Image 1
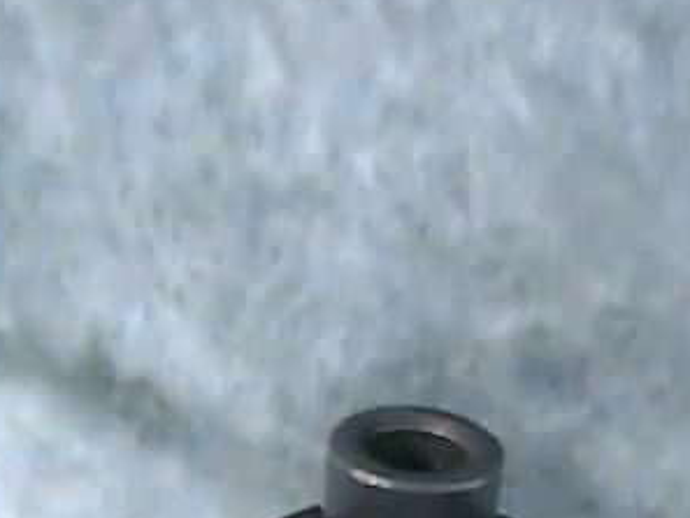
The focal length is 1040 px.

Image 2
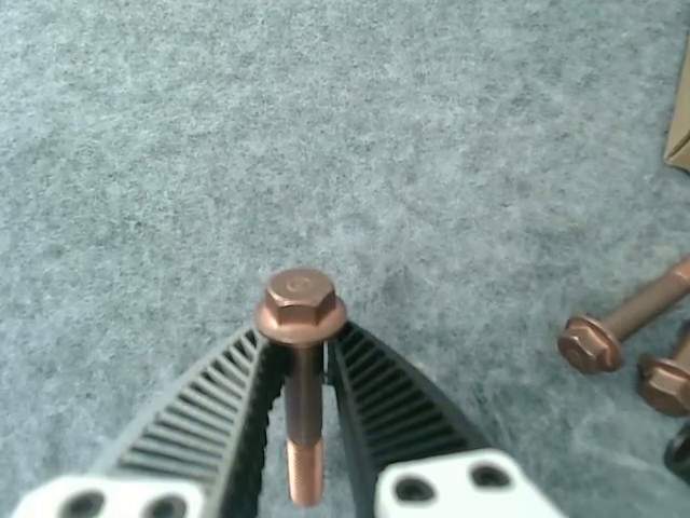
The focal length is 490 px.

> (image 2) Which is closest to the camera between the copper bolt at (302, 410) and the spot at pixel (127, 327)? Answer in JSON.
{"estimate": "copper bolt at (302, 410)"}
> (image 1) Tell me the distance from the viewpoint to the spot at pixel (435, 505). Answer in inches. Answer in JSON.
{"estimate_in": 4.0}
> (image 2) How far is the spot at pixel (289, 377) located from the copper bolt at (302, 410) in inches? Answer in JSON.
{"estimate_in": 0.4}
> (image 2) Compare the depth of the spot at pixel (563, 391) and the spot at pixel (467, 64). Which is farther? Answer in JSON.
{"estimate": "spot at pixel (467, 64)"}
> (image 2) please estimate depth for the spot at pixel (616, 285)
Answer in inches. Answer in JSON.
{"estimate_in": 6.5}
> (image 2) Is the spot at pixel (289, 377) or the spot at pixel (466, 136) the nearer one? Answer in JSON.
{"estimate": "spot at pixel (289, 377)"}
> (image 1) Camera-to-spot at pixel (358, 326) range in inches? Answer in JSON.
{"estimate_in": 4.7}
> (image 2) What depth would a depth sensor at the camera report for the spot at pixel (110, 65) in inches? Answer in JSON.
{"estimate_in": 9.1}
